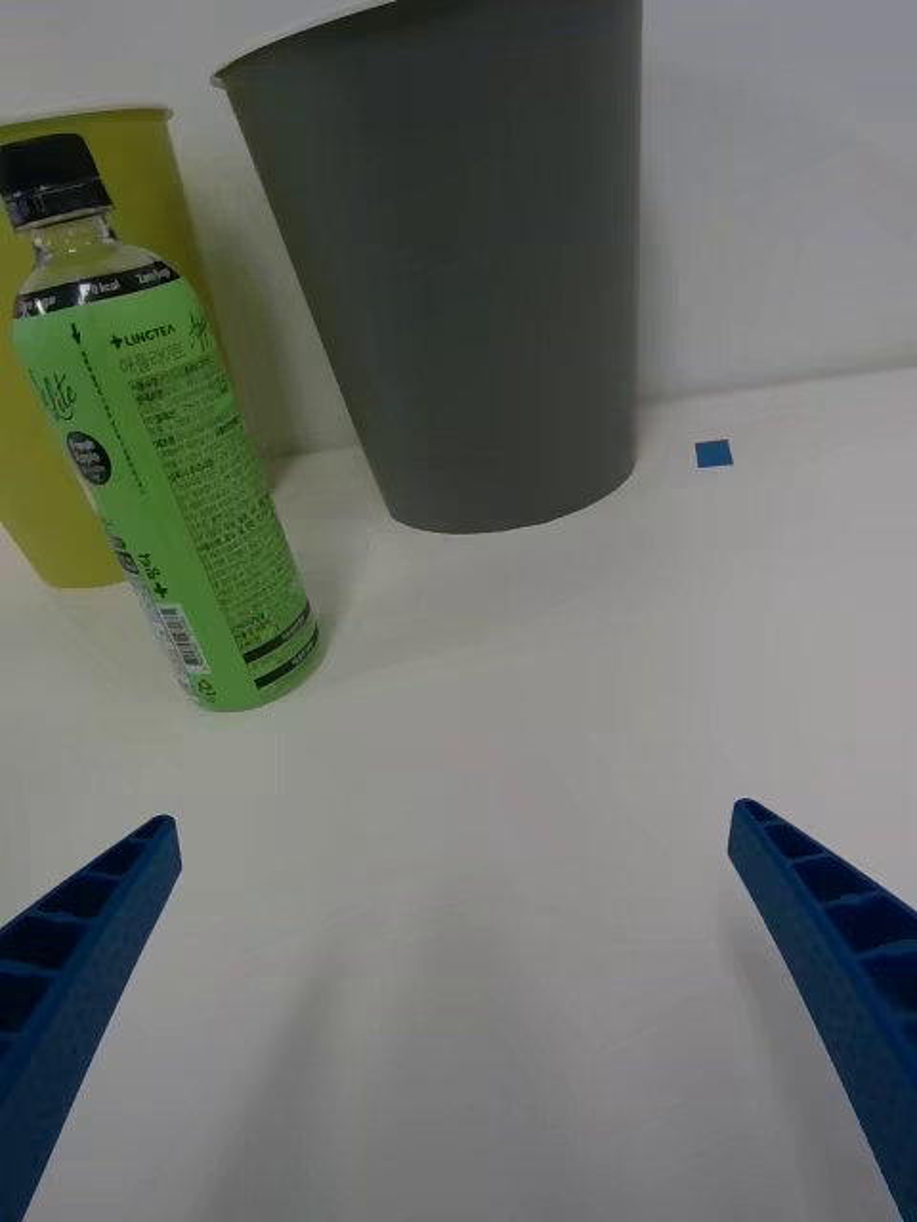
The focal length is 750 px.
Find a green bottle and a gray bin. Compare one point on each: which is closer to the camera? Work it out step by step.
Green bottle: at (128, 367), depth ~ 23.8 cm
Gray bin: at (463, 231), depth ~ 32.0 cm
Comparison: 23.8 < 32.0
Answer: green bottle
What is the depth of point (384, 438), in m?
0.40
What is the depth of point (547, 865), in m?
0.22
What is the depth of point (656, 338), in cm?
49.9
